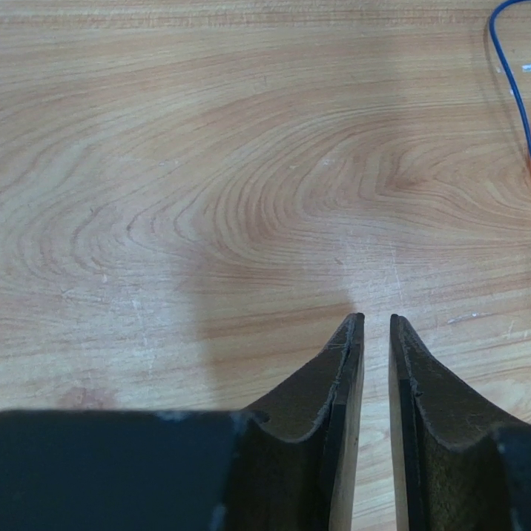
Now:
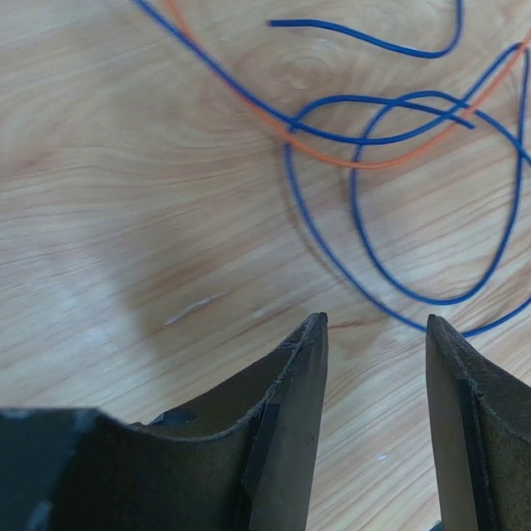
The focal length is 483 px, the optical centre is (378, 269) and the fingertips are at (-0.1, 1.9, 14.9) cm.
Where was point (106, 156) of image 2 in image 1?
[454, 193]
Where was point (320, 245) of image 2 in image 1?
out of view
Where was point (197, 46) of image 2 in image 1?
out of view
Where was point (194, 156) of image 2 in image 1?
[504, 211]
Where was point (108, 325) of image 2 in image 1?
[414, 310]
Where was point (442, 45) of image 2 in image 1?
out of view
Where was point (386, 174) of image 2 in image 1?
out of view
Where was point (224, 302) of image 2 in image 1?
[485, 321]
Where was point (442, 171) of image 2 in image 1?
out of view
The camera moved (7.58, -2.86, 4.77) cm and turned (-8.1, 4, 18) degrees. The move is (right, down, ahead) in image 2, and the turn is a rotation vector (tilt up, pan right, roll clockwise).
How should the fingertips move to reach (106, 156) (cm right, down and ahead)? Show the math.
Match in image 1: (454, 193)
Lens distortion: small
Corrected for the turn = (454, 193) rotated by (8.1, -4, -18) degrees = (384, 107)
Shift in x = 384 - 106 = 278 px
Pixels from centre = 384 - 378 = 6 px
Depth = (focal length * move right - pixels from centre * move ahead) / shift = (483 * 7.58 - 6 * 4.77) / 278 = (3661.14 - 28.62) / 278 = 3632.52 / 278 = 13.1 cm
Right of the camera = (x - centre x) * depth / focal length = (106 - 378) * 13.1 / 483 = -7.4 cm
Down from the camera = (y - centre y) * depth / focal length = (156 - 269) * 13.1 / 483 = -3.1 cm
Offset = (right, down, depth) - fingertips = (-7.4, -3.1, 13.1) - (-0.1, 1.9, 14.9) = (-7.3, -5.0, -1.8) cm
Between the fingers? no
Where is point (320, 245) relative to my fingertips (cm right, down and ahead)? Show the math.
Match in image 1: out of view, so can't triangulate
Depth by eye: about 15.6 cm
Right of the camera = (x - centre x) * depth / focal length = (320 - 378) * 15.6 / 483 = -1.9 cm
Down from the camera = (y - centre y) * depth / focal length = (245 - 269) * 15.6 / 483 = -0.8 cm
Offset = (right, down, depth) - fingertips = (-1.9, -0.8, 15.6) - (-0.1, 1.9, 14.9) = (-1.8, -2.7, 0.7) cm
Between the fingers? no
